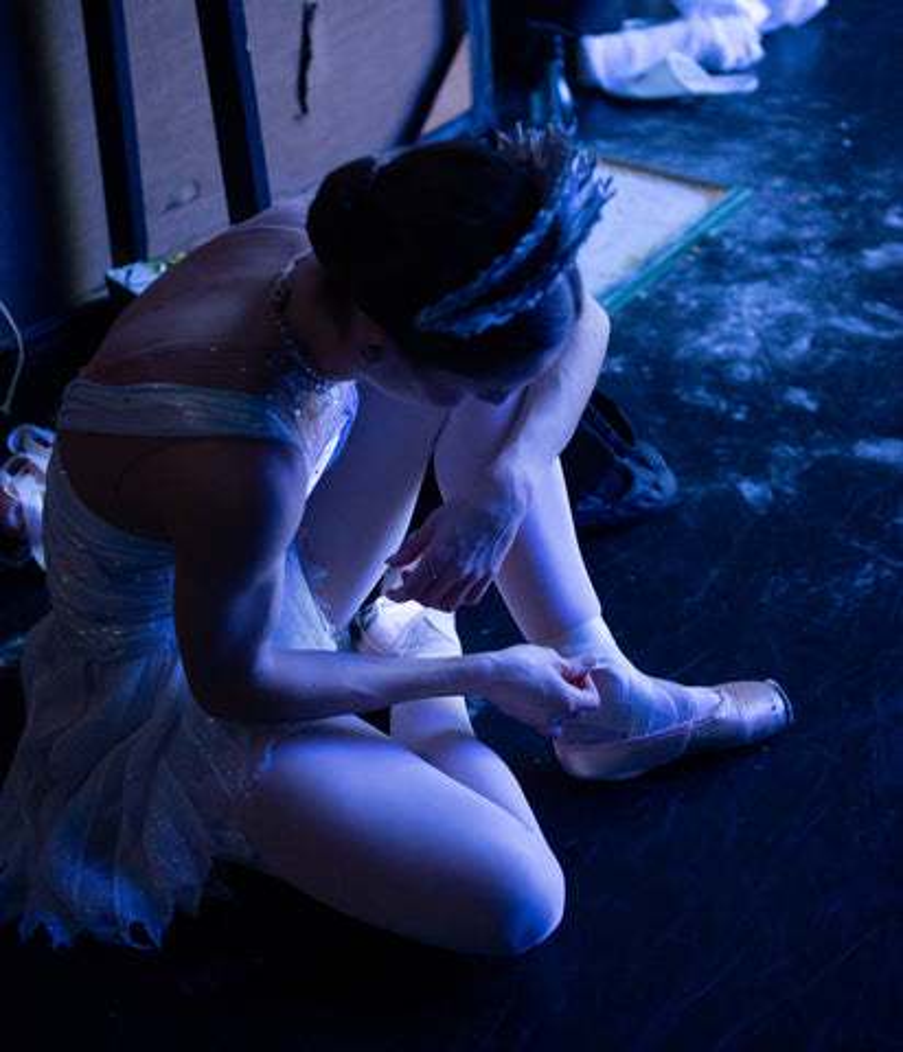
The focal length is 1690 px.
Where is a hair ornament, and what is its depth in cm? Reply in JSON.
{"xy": [538, 244], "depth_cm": 118.9}
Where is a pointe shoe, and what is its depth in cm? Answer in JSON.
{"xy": [682, 739], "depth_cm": 163.9}
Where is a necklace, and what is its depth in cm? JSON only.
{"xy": [290, 342], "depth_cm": 131.6}
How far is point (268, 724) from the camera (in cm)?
139.0
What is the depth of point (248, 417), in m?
1.273
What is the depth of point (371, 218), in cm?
119.2
